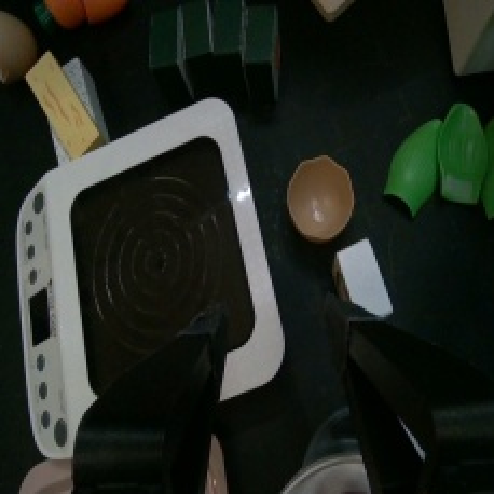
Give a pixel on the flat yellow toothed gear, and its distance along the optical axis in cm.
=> This photo doesn't show any flat yellow toothed gear.
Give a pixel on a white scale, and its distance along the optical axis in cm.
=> column 143, row 251, 23.1 centimeters
